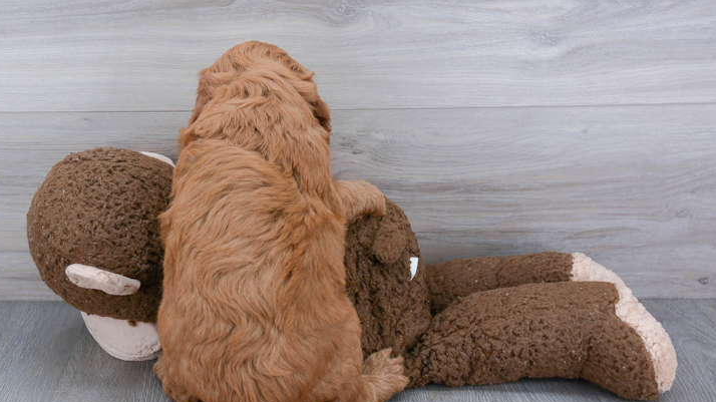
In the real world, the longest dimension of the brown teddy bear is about 516 mm.
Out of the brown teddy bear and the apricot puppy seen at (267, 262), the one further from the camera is the brown teddy bear.
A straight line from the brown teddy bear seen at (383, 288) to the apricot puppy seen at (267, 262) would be 142 mm long.
